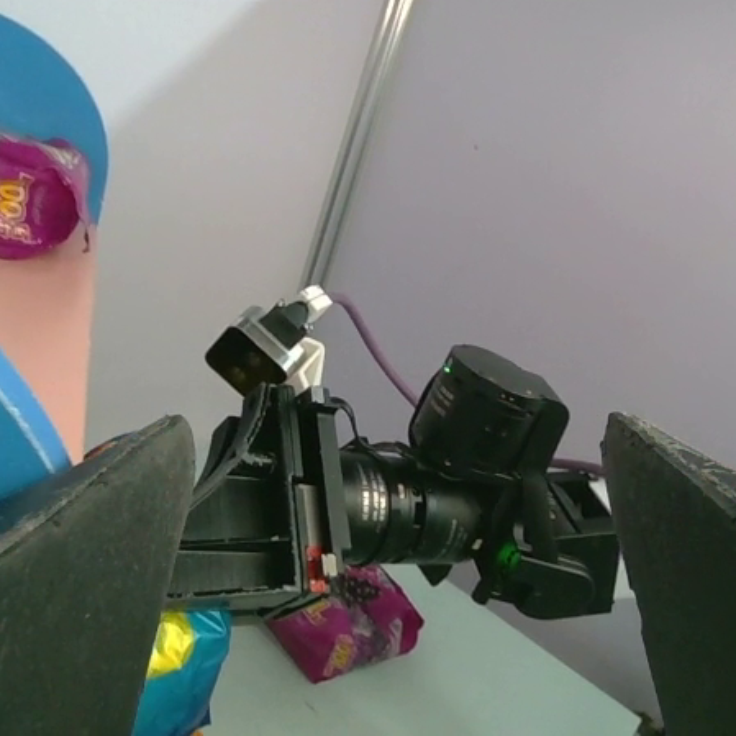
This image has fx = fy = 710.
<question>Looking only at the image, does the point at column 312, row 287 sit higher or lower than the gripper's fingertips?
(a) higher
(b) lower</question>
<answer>(a)</answer>
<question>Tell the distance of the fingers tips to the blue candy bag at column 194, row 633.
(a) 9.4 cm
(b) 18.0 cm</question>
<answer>(b)</answer>
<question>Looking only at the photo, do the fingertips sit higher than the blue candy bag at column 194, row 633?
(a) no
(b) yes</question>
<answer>(b)</answer>
